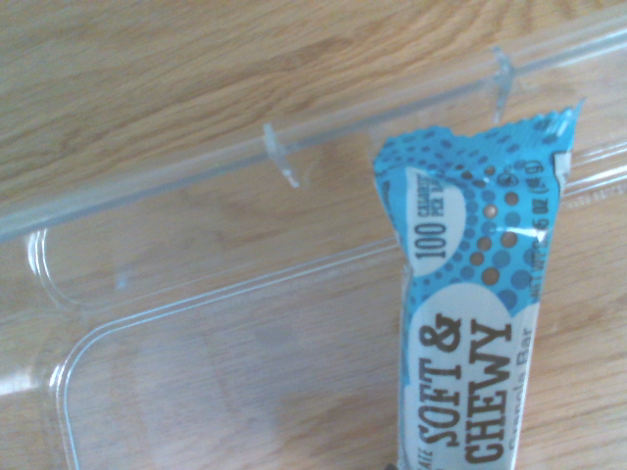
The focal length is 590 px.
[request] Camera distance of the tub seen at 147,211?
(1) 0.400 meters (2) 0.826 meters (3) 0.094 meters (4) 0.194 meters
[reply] (4) 0.194 meters
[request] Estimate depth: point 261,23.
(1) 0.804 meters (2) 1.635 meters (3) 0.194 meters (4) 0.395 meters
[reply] (3) 0.194 meters
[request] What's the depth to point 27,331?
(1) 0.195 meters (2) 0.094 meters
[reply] (1) 0.195 meters
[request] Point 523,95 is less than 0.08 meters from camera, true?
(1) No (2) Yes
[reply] (1) No
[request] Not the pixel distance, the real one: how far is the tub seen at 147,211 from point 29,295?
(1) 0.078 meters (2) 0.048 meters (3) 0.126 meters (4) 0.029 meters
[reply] (2) 0.048 meters
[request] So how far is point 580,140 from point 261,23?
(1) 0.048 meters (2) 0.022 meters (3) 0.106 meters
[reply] (3) 0.106 meters
